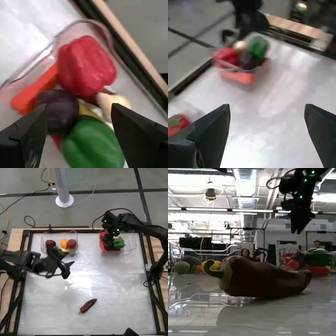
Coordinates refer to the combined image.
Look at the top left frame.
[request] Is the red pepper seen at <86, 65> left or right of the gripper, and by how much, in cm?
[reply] Around 1.6 centimeters right.
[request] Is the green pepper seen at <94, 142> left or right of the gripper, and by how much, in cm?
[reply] Around 2.4 centimeters right.
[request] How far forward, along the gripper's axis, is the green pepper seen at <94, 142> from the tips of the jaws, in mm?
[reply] Estimated 50 millimeters.
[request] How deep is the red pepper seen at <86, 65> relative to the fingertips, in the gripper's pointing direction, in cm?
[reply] About 8.9 centimeters along the axis.
